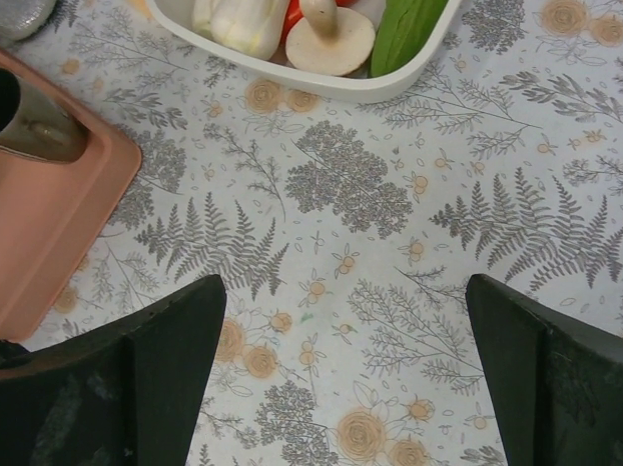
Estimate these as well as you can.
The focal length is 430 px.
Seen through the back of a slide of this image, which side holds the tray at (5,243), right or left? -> right
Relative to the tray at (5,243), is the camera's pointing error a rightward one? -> yes
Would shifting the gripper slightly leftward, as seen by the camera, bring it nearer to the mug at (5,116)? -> yes
